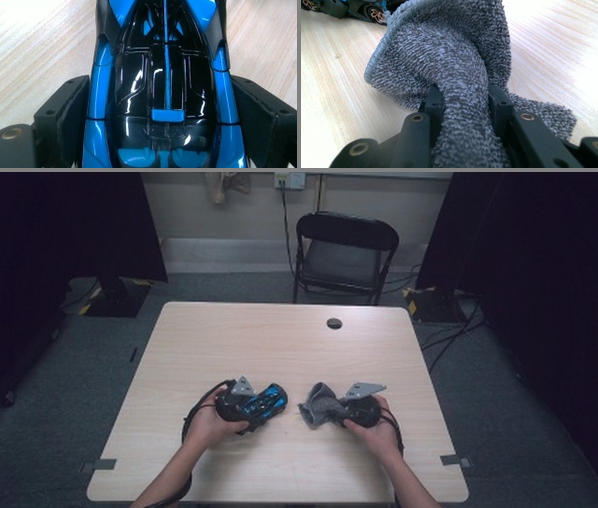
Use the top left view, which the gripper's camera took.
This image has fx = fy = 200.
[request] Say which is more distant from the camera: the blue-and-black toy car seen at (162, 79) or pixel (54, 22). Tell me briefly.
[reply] I think pixel (54, 22).
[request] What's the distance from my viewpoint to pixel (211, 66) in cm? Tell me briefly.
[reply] 8.3 centimeters.
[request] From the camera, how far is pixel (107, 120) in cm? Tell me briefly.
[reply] Approximately 7.6 centimeters.
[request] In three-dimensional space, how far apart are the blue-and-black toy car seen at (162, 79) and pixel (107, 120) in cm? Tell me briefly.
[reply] Roughly 2.6 centimeters.
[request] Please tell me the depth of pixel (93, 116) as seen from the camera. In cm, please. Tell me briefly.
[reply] 7.7 centimeters from the camera.
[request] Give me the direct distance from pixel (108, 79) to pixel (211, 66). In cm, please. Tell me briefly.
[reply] My estimate is 4.2 centimeters.
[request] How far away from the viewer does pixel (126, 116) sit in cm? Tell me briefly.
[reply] Its depth is about 7.4 centimeters.
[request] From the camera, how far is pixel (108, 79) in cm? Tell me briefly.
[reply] Its depth is about 8.0 centimeters.
